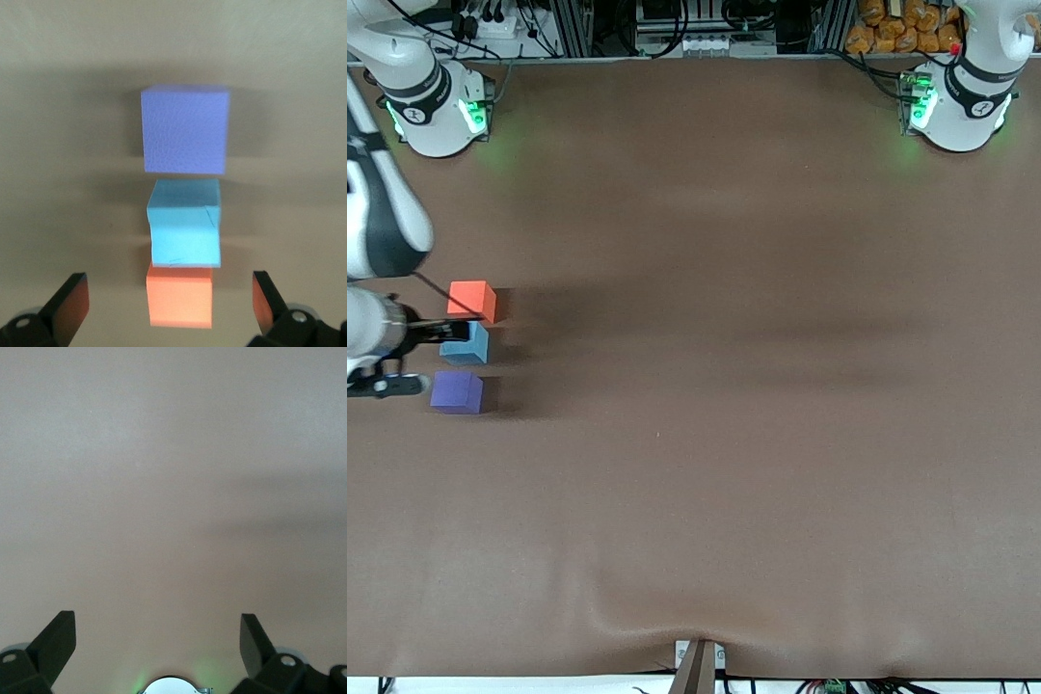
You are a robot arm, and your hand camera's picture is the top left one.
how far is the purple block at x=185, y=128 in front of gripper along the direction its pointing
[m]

Approximately 0.045 m.

